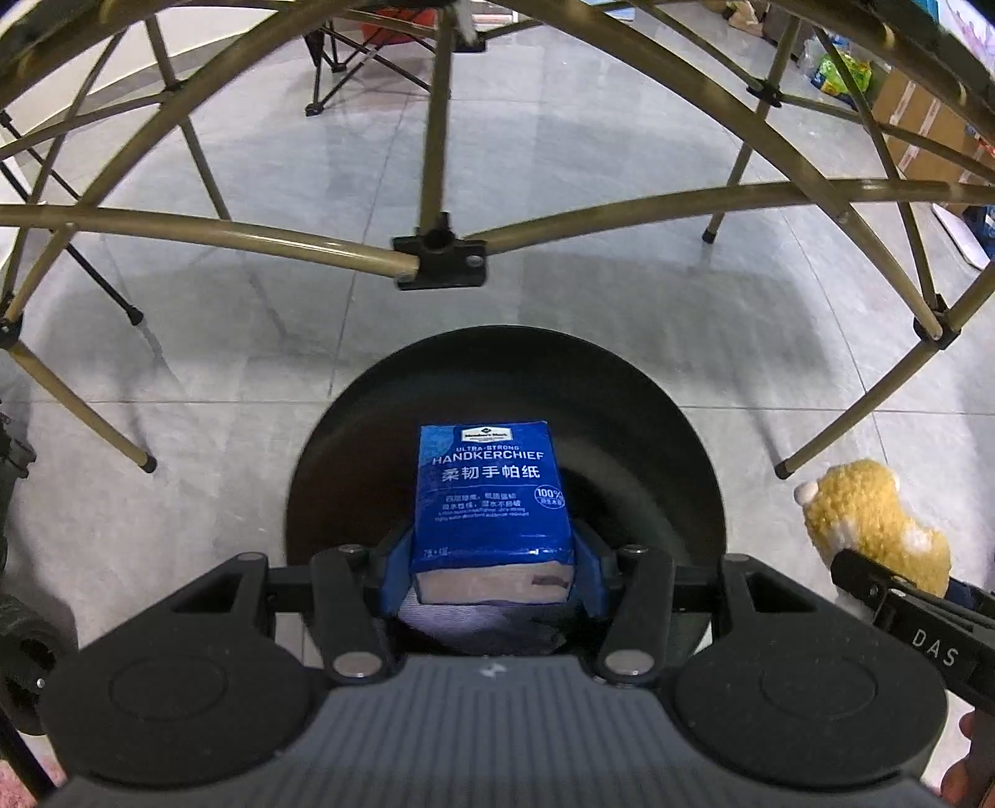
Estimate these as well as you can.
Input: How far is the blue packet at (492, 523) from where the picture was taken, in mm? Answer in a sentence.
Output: From where the picture was taken, the blue packet at (492, 523) is about 137 millimetres away.
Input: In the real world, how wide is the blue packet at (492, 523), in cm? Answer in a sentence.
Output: Width-wise, the blue packet at (492, 523) comes in at 4.7 centimetres.
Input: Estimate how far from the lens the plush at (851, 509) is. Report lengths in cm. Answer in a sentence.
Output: From the viewpoint of this photo, the plush at (851, 509) is 17.3 centimetres away.
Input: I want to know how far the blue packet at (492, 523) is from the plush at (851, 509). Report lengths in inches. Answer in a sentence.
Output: The distance separating the blue packet at (492, 523) and the plush at (851, 509) is roughly 7.0 inches.
